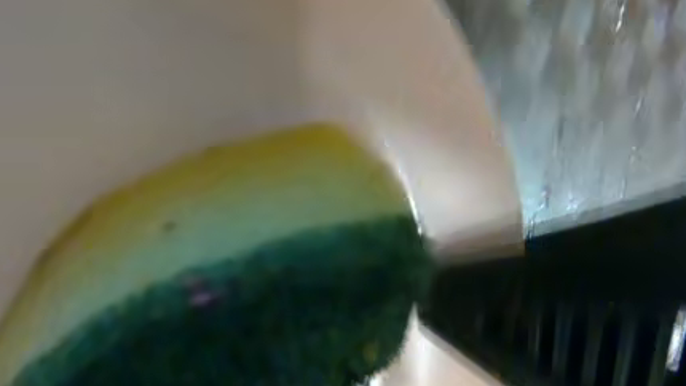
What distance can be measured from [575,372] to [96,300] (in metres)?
0.086

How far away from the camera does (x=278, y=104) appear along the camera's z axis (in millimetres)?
93

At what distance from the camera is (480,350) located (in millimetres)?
108

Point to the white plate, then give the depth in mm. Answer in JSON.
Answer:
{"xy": [26, 86], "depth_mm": 70}

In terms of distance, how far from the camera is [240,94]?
8.9 centimetres

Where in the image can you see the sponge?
(201, 326)

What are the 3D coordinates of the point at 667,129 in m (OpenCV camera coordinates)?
(0.108, -0.021, 0.184)

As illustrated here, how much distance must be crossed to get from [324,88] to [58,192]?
4.9 cm

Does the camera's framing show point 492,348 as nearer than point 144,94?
No

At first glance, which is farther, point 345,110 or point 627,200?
point 627,200

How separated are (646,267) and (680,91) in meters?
0.130

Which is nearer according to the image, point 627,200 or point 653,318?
point 653,318

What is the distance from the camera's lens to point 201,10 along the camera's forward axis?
0.269 feet

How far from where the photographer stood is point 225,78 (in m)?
0.087

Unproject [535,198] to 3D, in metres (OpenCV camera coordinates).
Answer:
(0.052, 0.002, 0.146)

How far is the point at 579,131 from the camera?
0.154 m

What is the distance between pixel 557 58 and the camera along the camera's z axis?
142 mm

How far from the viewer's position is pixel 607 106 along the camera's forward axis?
160 mm
